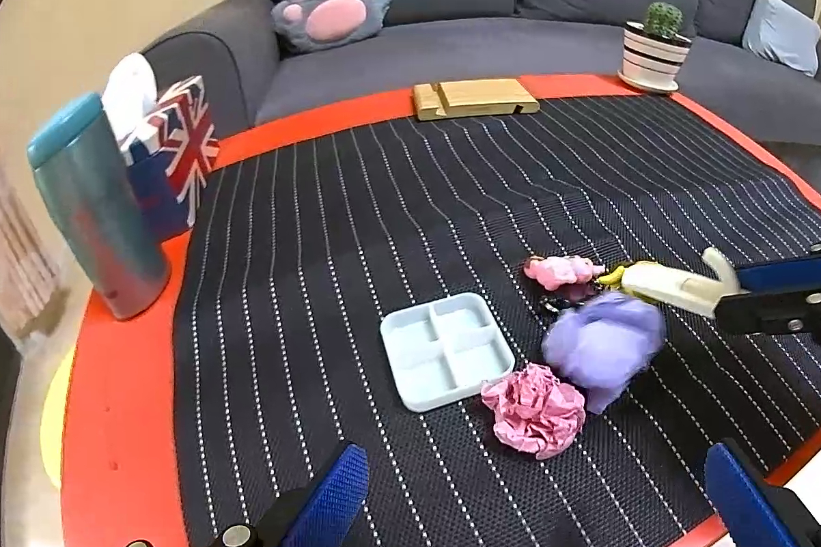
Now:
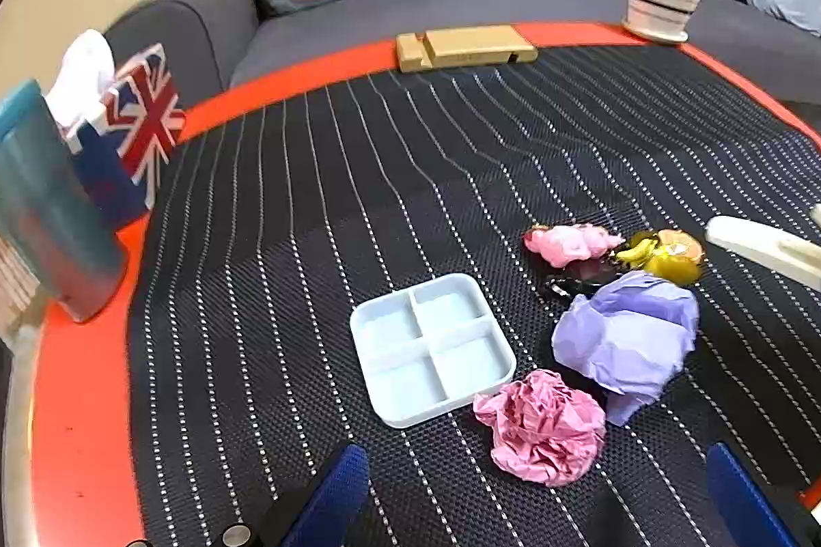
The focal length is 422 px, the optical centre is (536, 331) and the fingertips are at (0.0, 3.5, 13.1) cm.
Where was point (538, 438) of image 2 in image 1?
[531, 413]
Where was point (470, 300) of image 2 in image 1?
[479, 314]
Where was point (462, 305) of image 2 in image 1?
[472, 317]
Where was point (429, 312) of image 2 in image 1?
[445, 322]
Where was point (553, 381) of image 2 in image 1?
[544, 372]
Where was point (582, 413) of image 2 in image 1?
[566, 395]
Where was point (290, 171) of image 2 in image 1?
[323, 201]
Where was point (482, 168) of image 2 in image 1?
[489, 208]
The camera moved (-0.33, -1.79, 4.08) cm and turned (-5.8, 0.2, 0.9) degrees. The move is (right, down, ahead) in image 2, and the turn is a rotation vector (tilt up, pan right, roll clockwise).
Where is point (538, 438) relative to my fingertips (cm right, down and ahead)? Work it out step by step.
In image 1: (531, 413)
Lens distortion: small
Corrected for the turn = (531, 413) rotated by (5.8, -0.2, -0.9) degrees = (531, 369)
Parallax in y = 369 − 438 = -69 px
Pixels from centre = 369 − 331 = 38 px
Depth = (focal length × move down − pixels from centre × move ahead) / parallax = (422 × (-1.79) − 38 × 4.08) / (-69) = (-755.38 − 155.04) / (-69) = -910.42 / (-69) = 13.2 cm
Right of the camera = (x − centre x) × depth / focal length = (538 − 536) × 13.2 / 422 = 0.1 cm
Down from the camera = (y − centre y) × depth / focal length = (438 − 331) × 13.2 / 422 = 3.3 cm
Offset = (right, down, depth) − fingertips = (0.1, 3.3, 13.2) − (0.0, 3.5, 13.1) = (0.1, -0.2, 0.1) cm
Is that point where the fingertips would close? yes
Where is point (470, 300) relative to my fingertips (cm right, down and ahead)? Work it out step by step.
In image 1: (479, 314)
Lens distortion: small
Corrected for the turn = (479, 314) rotated by (5.8, -0.2, -0.9) degrees = (476, 272)
Parallax in y = 272 − 300 = -28 px
Pixels from centre = 272 − 331 = -59 px
Depth = (focal length × move down − pixels from centre × move ahead) / parallax = (422 × (-1.79) − (-59) × 4.08) / (-28) = (-755.38 − (-240.72)) / (-28) = -514.66 / (-28) = 18.4 cm
Right of the camera = (x − centre x) × depth / focal length = (470 − 536) × 18.4 / 422 = -2.9 cm
Down from the camera = (y − centre y) × depth / focal length = (300 − 331) × 18.4 / 422 = -1.4 cm
Offset = (right, down, depth) − fingertips = (-2.9, -1.4, 18.4) − (0.0, 3.5, 13.1) = (-2.9, -4.9, 5.3) cm
Is that point where the fingertips would close? no
